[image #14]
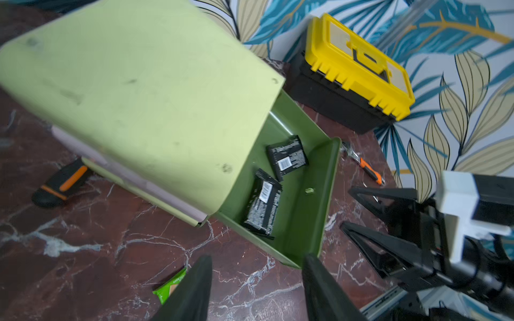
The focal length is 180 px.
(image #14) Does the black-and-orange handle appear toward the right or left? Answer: Left
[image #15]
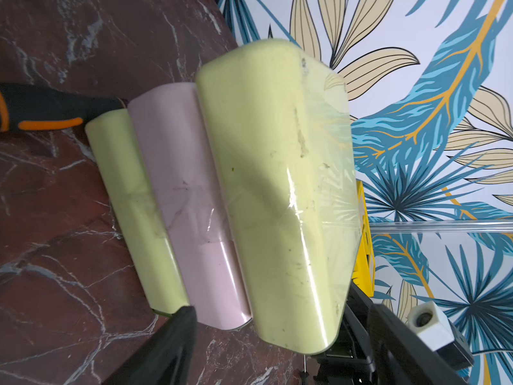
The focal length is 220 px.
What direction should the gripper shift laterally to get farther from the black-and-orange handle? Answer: Right
